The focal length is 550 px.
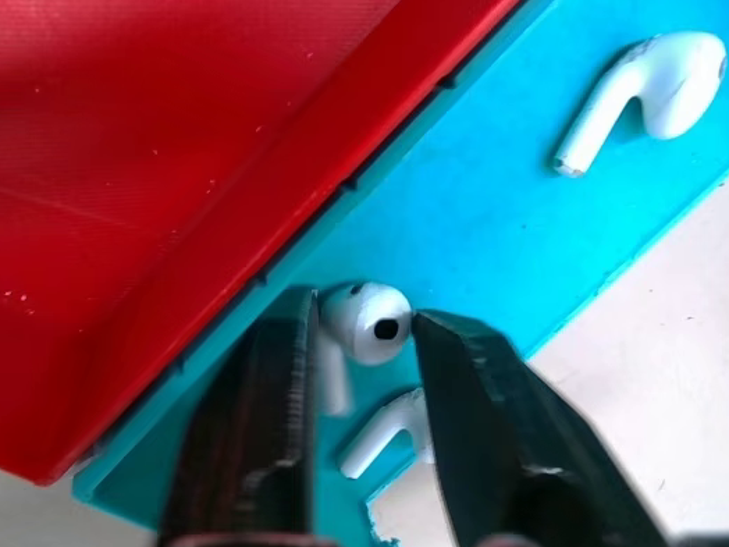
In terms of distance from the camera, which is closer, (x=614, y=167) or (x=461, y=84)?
(x=461, y=84)

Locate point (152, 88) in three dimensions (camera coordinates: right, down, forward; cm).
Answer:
(-3.3, -2.9, 8.4)

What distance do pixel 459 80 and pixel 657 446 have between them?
0.125 meters

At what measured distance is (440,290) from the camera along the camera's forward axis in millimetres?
113

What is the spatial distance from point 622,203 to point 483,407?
6.7 centimetres

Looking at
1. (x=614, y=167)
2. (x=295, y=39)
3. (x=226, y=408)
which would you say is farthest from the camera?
(x=614, y=167)

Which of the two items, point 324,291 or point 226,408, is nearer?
point 226,408

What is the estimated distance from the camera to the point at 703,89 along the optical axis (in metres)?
0.099

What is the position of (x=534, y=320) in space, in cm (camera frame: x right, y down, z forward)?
(3.7, 1.0, 12.3)

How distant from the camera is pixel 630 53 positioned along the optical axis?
102 millimetres

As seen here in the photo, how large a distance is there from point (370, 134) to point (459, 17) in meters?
0.020

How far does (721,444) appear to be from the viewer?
6.26 inches

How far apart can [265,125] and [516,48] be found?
45mm

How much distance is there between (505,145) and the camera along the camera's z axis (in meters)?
0.104

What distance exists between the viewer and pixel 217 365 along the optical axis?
8.5cm

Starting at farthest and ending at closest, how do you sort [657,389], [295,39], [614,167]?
[657,389] > [614,167] > [295,39]

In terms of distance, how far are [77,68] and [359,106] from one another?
4.3cm

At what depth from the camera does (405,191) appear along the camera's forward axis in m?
0.102

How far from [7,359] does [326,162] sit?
0.191ft

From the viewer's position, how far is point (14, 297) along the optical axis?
0.089 m

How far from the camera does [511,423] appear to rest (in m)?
0.067

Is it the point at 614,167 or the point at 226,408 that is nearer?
the point at 226,408

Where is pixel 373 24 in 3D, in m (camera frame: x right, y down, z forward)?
(0.001, -0.041, 0.092)
